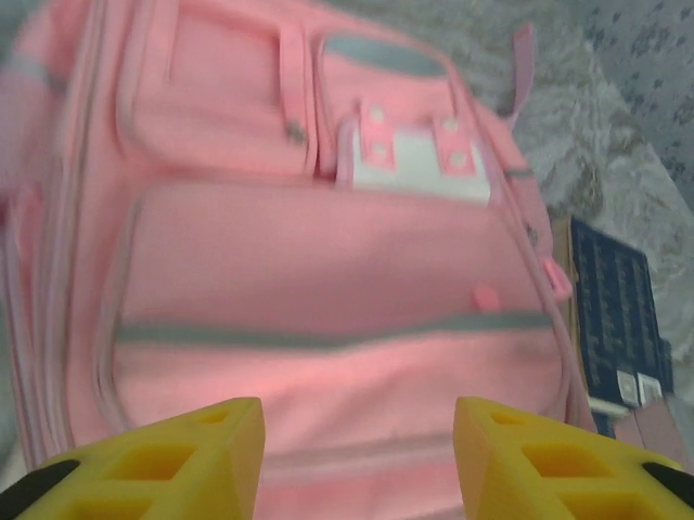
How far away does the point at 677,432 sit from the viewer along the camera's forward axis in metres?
0.135

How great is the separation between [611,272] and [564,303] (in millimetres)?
77

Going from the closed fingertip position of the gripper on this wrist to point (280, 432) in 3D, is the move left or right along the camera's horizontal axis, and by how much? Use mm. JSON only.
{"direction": "left", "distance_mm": 33}

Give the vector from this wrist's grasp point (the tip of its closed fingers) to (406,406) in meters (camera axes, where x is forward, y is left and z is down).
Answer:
(0.122, -0.026, 0.039)

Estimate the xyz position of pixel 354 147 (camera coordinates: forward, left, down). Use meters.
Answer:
(0.284, -0.001, -0.075)

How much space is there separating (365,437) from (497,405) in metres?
0.131

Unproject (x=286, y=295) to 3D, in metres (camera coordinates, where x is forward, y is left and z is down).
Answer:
(0.221, 0.034, 0.018)

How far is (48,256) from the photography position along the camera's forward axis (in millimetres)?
200

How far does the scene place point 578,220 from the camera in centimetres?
43.7

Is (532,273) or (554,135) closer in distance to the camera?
(532,273)

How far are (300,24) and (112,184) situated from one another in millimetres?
193

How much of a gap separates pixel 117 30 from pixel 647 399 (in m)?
0.515

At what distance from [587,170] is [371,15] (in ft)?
1.004

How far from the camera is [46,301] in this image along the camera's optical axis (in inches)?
7.57

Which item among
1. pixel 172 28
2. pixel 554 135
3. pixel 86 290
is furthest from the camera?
pixel 554 135

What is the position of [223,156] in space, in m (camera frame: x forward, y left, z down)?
(0.254, 0.077, -0.062)

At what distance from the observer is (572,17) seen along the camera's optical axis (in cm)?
59.1

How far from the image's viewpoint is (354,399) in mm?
205

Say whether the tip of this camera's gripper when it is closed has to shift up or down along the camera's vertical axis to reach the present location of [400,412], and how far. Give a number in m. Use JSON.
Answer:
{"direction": "down", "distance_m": 0.041}

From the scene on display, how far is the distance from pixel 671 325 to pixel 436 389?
40.3 centimetres

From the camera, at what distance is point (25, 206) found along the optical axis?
0.681 ft

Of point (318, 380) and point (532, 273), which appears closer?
point (318, 380)

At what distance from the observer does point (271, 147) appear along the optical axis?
266mm

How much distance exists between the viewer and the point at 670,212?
53.9cm

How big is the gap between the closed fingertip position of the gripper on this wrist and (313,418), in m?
0.110

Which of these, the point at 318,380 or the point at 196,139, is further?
the point at 196,139

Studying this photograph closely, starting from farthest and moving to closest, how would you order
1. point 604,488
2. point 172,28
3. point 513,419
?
point 172,28, point 513,419, point 604,488
